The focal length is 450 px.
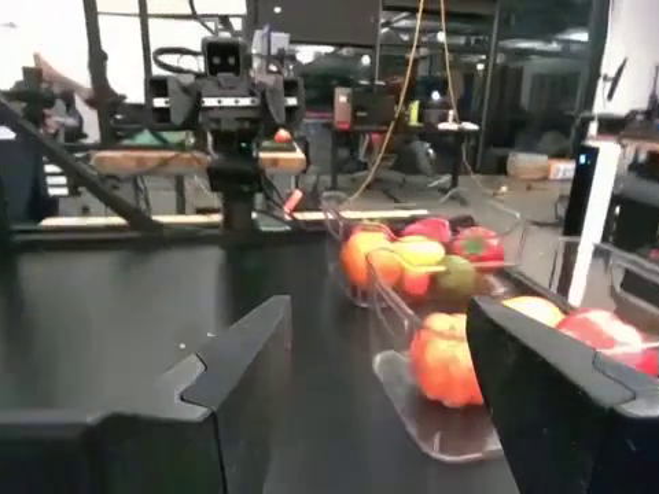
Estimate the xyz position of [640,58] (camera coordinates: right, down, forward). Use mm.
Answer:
(3036, -1842, 4204)

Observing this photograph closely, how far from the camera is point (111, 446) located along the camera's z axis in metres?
0.038

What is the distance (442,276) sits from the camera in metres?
0.560

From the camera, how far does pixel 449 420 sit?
1.134 feet

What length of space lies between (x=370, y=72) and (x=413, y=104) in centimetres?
53.9

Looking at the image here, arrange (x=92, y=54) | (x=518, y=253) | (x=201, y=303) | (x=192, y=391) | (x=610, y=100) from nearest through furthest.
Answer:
(x=192, y=391), (x=201, y=303), (x=518, y=253), (x=92, y=54), (x=610, y=100)

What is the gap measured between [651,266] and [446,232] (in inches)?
10.80

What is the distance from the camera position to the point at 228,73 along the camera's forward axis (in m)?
0.561

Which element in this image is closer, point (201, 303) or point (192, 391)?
point (192, 391)

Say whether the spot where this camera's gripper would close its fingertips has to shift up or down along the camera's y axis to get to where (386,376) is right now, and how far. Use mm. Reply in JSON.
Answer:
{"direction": "down", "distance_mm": 98}

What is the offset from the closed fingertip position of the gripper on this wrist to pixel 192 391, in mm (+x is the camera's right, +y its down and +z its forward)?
(-34, 2, -46)

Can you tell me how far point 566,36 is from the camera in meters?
4.484

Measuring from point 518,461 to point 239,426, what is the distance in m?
0.052

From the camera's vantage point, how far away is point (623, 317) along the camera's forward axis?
423mm

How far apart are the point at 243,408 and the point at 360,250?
1.594 feet

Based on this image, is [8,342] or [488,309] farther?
[8,342]

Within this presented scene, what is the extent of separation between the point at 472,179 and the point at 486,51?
4.351 ft

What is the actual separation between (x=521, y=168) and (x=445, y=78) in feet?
4.123

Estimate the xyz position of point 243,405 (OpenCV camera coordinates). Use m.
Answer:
(-0.013, 0.025, 0.070)

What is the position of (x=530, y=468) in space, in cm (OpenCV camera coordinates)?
(3.6, 4.0, 7.8)

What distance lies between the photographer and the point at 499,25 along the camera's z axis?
451.1 centimetres

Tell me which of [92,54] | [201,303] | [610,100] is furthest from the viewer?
[610,100]

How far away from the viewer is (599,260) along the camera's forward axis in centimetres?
44.2

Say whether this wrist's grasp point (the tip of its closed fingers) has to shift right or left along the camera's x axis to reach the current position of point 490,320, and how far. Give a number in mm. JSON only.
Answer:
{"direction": "right", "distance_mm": 18}

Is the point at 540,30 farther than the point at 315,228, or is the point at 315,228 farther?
the point at 540,30

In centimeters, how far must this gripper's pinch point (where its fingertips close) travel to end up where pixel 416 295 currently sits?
45.9

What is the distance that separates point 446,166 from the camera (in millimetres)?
4529
